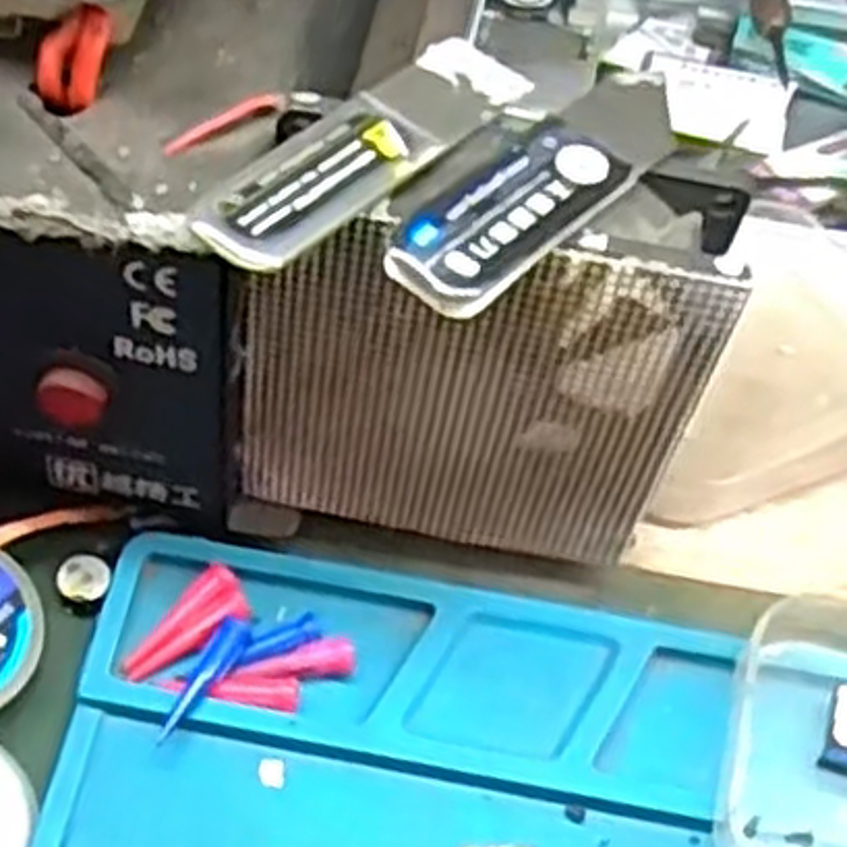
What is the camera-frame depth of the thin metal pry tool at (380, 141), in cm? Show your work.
Opposite edges: (211, 251), (497, 60)
True span across the line of sight ~ 5.5 cm
Apparent span = sqrt((497 - 211)**2 + (251 - 60)**2) = 344 px
Focal length ~ 1330 px
Distance from the camera = focal length * true span / apparent span = 1330 * 5.5 / 344 = 21.3 cm
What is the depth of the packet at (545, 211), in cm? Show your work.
Opposite edges: (411, 294), (662, 85)
True span across the line of sight ~ 5.2 cm
Apparent span = sqrt((662 - 411)**2 + (294 - 85)**2) = 327 px
Distance from the camera = focal length * true span / apparent span = 1330 * 5.2 / 327 = 21.1 cm
